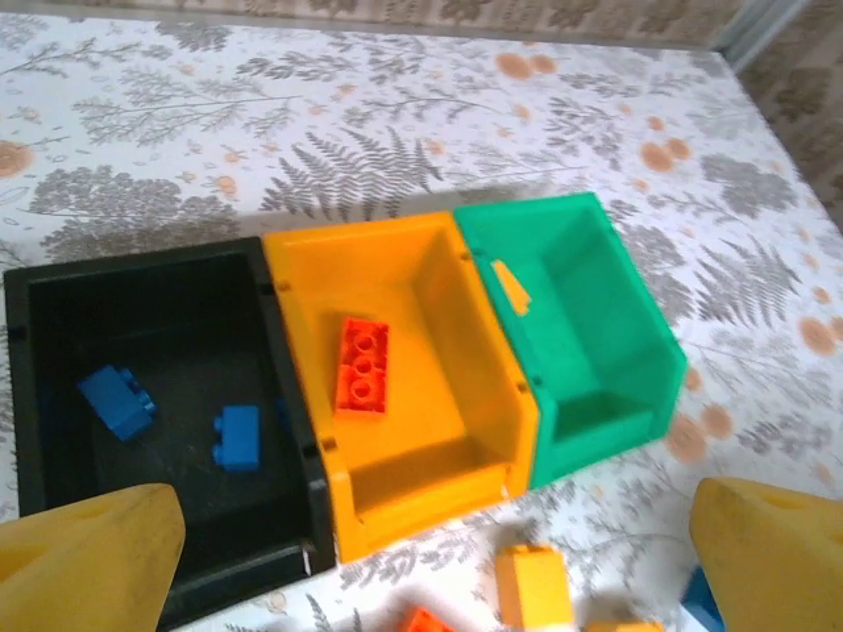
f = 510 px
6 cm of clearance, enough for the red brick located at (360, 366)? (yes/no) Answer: yes
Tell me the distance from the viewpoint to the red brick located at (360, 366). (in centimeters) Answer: 33.2 cm
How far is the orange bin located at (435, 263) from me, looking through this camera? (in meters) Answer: 0.344 m
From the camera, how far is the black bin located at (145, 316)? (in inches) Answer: 11.9 in
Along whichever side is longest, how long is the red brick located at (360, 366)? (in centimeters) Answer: 6.0 cm
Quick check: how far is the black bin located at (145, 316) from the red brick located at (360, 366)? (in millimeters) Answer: 131 mm
